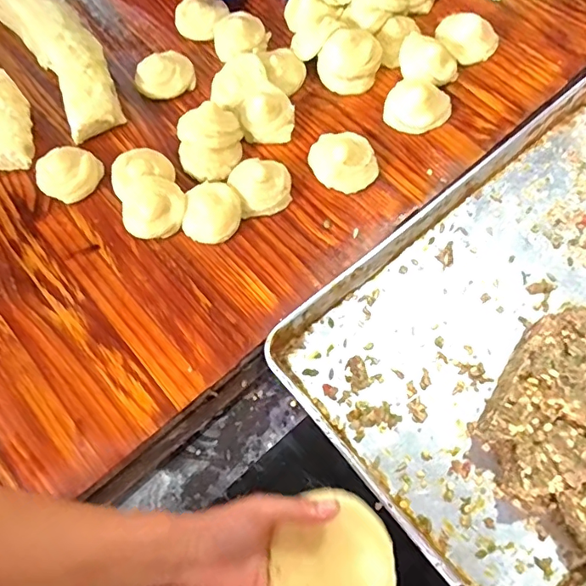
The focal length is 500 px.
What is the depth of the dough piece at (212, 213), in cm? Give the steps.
Edge pixels: (211, 182), (211, 244)
Physical size ≈ 7.8 cm
Apparent size = 244 − 182 = 62 px
Depth = focal length × physical size / apparent size = 500 × 7.8 / 62 = 62.9 cm
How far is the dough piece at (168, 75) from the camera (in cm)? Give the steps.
Edge pixels: (134, 75), (195, 75)
Physical size ≈ 8.9 cm
Apparent size = 195 − 134 = 61 px
Depth = focal length × physical size / apparent size = 500 × 8.9 / 61 = 73.0 cm
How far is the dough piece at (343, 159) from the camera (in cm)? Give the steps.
Edge pixels: (307, 162), (377, 162)
Physical size ≈ 9.1 cm
Apparent size = 377 − 307 = 70 px
Depth = focal length × physical size / apparent size = 500 × 9.1 / 70 = 65.0 cm
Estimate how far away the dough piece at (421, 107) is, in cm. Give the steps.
Edge pixels: (383, 107), (452, 107)
Physical size ≈ 9.1 cm
Apparent size = 452 − 383 = 69 px
Depth = focal length × physical size / apparent size = 500 × 9.1 / 69 = 65.9 cm
